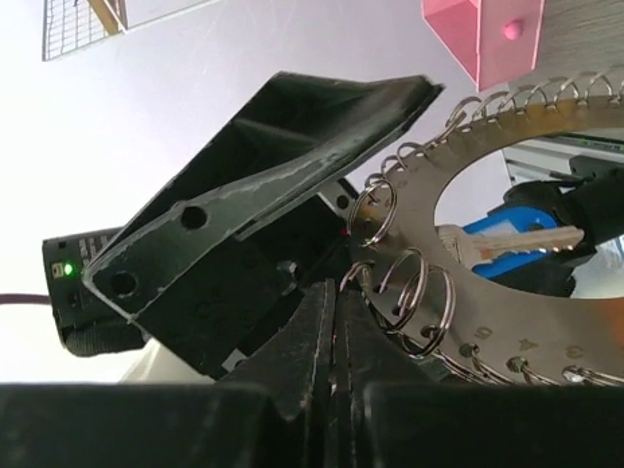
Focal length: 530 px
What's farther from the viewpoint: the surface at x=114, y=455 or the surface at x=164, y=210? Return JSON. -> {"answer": "surface at x=164, y=210"}
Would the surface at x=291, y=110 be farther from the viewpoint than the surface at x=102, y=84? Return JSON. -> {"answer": false}
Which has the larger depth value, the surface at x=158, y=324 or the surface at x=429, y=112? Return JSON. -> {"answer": "surface at x=429, y=112"}
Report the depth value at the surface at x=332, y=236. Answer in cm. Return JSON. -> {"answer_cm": 23}
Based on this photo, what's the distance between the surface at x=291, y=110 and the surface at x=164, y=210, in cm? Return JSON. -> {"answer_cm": 6}
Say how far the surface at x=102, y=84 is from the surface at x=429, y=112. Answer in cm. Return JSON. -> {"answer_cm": 46}
